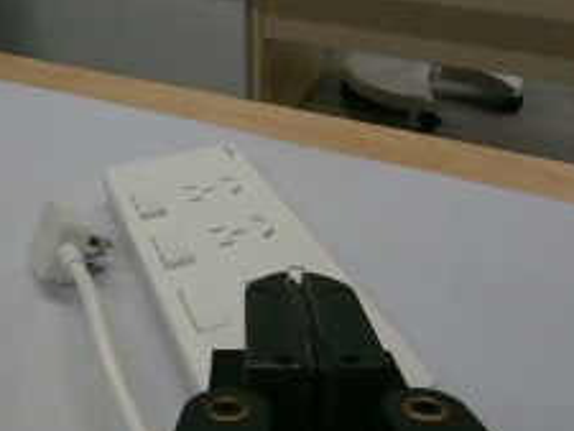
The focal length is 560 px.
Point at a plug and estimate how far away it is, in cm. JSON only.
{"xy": [65, 230], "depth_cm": 26.9}
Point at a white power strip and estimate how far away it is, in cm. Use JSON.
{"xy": [215, 235], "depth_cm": 28.1}
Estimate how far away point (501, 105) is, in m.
1.949
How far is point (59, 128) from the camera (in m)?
0.427
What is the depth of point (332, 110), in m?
1.912
